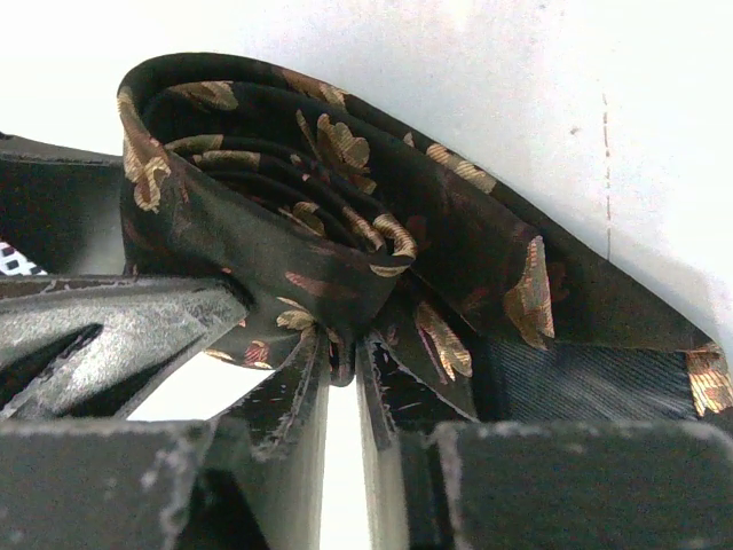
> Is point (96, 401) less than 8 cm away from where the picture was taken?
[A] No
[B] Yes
A
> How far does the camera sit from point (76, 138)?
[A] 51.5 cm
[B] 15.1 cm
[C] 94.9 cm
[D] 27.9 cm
D
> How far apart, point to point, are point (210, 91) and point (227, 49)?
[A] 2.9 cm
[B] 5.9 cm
B
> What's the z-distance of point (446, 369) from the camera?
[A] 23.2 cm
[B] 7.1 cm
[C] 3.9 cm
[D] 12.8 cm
D
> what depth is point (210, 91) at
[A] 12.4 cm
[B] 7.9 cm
A
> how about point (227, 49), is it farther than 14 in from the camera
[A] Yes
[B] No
B
